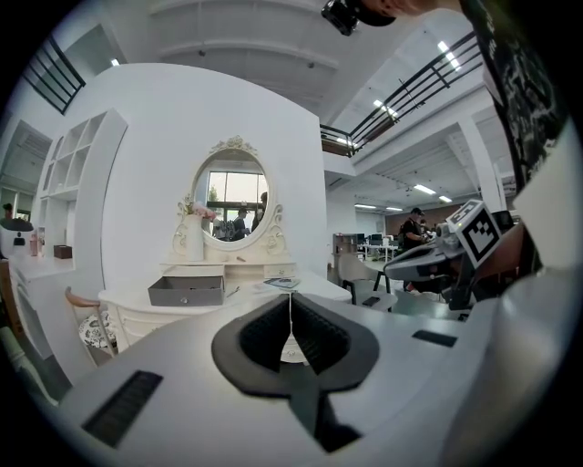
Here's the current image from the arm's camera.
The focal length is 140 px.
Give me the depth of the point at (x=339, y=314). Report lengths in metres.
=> The camera is 0.073 metres from the point at (x=339, y=314).
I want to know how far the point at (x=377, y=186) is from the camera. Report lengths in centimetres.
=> Its depth is about 381.7 centimetres.
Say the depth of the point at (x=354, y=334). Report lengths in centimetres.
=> About 5.3 centimetres.
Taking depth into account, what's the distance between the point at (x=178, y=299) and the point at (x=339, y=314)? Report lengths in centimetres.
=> Best guess: 46.4 centimetres.
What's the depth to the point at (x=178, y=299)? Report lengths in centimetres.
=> The point at (x=178, y=299) sits about 31.8 centimetres away.
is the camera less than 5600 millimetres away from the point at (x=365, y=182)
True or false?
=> true
